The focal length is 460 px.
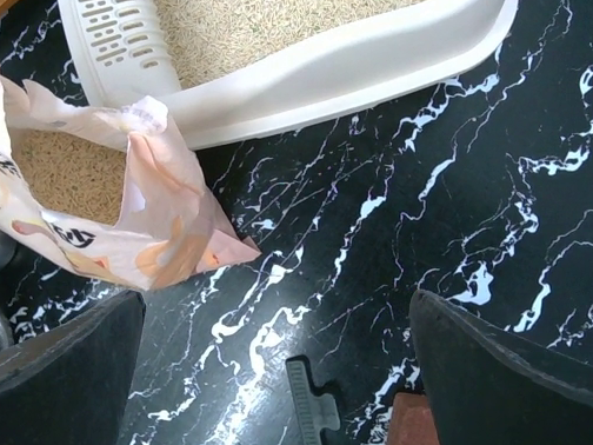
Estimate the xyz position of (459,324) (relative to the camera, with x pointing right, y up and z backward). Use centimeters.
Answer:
(3.9, -2.5, -11.1)

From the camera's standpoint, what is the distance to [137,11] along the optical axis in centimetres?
38.1

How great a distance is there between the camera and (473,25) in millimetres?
331

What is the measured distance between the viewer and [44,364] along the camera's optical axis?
0.280ft

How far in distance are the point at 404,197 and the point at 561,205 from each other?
14.5 cm

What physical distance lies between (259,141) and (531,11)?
0.945 ft

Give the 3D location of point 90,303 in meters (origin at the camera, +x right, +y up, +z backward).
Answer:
(-0.205, -0.080, -0.447)

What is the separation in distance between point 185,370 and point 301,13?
0.36 metres

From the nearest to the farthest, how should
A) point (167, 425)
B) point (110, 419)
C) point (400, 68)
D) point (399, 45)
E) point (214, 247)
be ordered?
point (110, 419) → point (399, 45) → point (400, 68) → point (214, 247) → point (167, 425)

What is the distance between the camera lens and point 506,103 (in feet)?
1.46

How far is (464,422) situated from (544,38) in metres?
0.45

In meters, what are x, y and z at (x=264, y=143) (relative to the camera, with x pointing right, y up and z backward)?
(-0.032, 0.077, -0.453)

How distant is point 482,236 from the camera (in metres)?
0.43

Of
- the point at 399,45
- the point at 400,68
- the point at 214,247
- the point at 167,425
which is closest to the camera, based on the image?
the point at 399,45

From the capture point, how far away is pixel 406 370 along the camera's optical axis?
1.400 ft

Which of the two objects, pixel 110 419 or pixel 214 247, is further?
pixel 214 247

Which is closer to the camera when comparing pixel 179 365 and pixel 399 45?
pixel 399 45

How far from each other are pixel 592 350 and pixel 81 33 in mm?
524

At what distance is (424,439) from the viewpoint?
1.204ft

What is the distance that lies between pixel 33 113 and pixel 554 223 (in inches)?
16.89

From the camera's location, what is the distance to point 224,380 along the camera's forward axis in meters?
0.43

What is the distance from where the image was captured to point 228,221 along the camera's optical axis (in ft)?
1.40

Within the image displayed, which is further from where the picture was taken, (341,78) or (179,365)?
(179,365)
